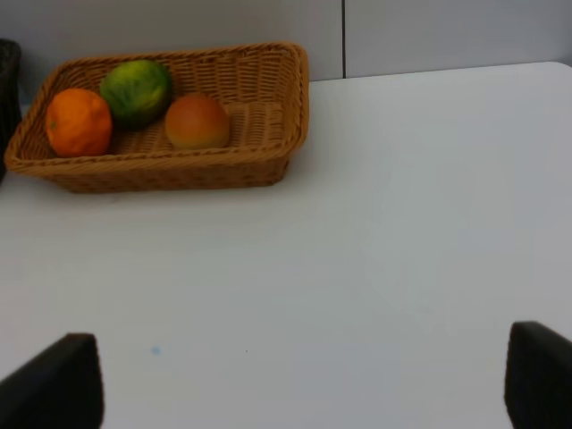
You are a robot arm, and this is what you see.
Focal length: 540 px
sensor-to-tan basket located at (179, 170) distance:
51.2 centimeters
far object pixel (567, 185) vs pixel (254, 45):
pixel (254, 45)
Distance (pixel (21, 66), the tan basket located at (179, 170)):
29.9 centimeters
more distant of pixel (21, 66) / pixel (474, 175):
pixel (21, 66)
